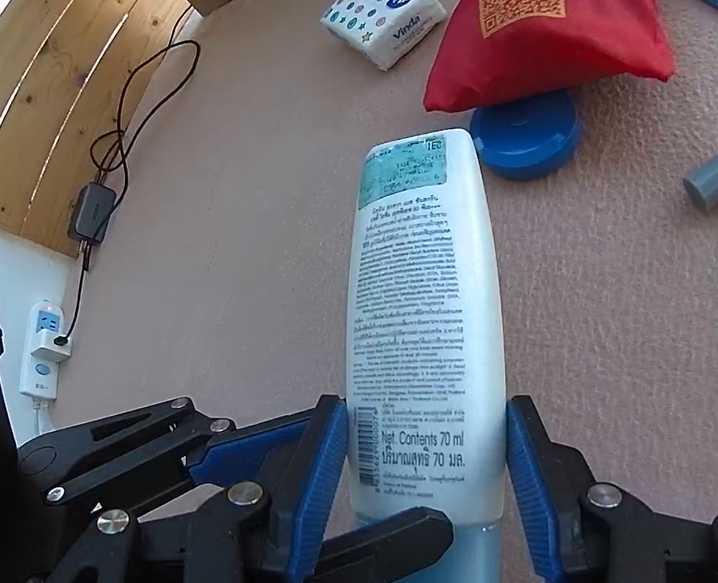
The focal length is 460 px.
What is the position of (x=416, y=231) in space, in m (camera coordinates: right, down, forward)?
(0.016, -0.016, 0.123)

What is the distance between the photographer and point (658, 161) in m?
0.147

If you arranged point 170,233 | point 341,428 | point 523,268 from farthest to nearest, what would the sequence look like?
point 170,233, point 523,268, point 341,428

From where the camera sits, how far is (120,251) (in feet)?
1.424

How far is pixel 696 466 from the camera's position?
0.113 meters

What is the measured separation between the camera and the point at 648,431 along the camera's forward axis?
0.418 ft

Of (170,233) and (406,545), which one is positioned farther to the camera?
(170,233)

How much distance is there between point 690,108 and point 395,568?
19.8 cm

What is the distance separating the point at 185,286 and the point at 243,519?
10.95 inches

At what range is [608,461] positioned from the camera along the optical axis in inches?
5.25

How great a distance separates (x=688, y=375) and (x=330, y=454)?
0.393 feet

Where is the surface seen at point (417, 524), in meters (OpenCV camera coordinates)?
(0.012, 0.053, 0.093)

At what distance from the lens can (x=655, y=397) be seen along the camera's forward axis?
129mm

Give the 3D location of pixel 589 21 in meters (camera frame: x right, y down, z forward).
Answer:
(0.079, -0.097, 0.127)

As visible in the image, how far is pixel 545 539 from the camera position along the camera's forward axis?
6.8 cm

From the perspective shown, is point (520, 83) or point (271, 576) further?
point (520, 83)

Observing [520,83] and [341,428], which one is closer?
[341,428]

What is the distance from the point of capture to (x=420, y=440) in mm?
110

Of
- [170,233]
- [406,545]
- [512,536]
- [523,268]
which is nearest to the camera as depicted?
[406,545]

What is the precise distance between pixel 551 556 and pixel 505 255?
134 mm

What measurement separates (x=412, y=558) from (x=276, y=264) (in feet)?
0.644

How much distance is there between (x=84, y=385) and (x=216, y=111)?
311mm

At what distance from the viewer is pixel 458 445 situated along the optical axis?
10.7 cm
